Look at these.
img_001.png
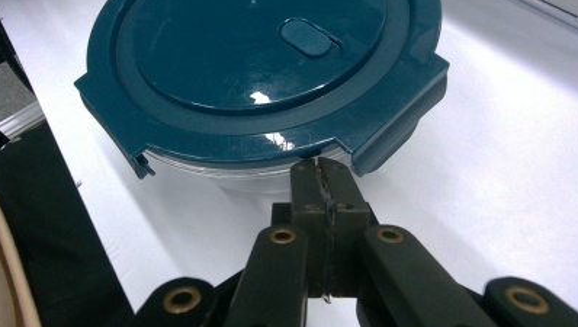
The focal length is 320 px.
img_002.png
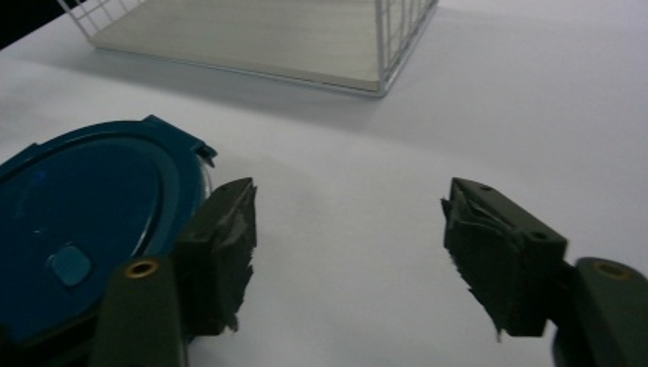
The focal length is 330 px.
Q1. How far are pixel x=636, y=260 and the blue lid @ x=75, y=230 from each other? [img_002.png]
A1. About 0.268 m

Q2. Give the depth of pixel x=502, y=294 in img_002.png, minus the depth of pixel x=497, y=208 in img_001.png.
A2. -0.077 m

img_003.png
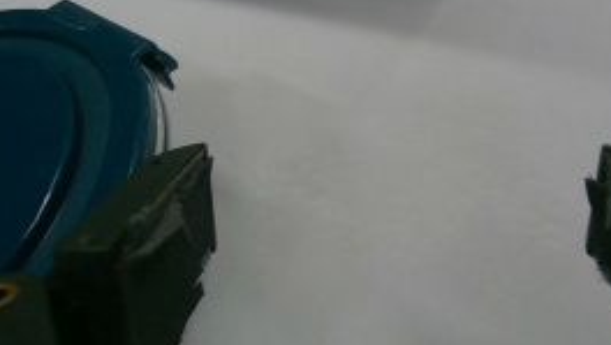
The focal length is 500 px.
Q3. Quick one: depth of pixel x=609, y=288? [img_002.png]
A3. About 0.061 m

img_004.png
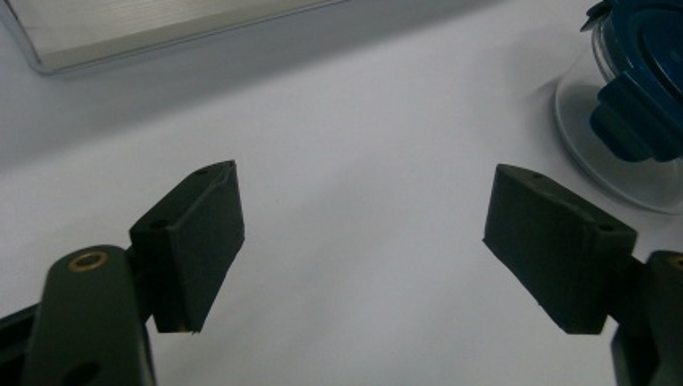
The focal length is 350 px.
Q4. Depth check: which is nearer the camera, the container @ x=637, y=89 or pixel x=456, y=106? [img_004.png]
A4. The container @ x=637, y=89

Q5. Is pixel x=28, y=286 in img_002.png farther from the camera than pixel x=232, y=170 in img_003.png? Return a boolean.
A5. False

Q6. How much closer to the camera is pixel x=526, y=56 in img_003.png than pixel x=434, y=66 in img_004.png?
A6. 0.055 m

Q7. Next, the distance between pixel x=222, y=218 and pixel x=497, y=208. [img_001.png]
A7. About 0.139 m

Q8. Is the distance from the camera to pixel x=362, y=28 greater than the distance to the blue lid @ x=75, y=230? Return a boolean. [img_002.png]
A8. True

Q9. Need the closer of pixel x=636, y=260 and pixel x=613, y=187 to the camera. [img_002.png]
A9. Pixel x=636, y=260

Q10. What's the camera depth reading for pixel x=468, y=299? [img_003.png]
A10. About 0.158 m

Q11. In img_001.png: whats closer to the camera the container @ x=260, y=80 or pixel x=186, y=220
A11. The container @ x=260, y=80

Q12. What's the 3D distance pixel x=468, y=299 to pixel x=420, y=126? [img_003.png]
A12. About 0.072 m

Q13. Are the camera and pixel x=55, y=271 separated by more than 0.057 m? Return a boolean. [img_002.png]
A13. True

